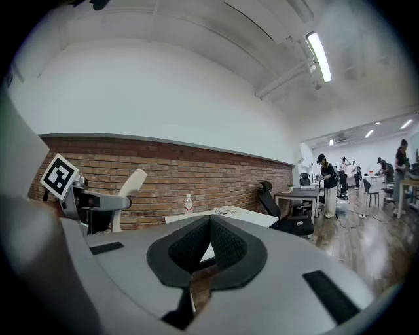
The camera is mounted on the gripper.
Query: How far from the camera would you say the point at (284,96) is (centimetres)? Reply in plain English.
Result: The distance from the camera to the point at (284,96) is 191.0 centimetres.
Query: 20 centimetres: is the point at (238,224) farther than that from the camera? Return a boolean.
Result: false
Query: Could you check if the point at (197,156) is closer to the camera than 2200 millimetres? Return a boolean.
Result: true
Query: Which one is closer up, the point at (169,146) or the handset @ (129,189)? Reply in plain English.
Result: Between the handset @ (129,189) and the point at (169,146), the nearer to the camera turns out to be the handset @ (129,189).
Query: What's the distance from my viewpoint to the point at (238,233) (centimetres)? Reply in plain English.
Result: From where the picture was taken, the point at (238,233) is about 6.7 centimetres away.
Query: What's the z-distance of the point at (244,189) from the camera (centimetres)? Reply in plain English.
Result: The range from the camera to the point at (244,189) is 136.1 centimetres.
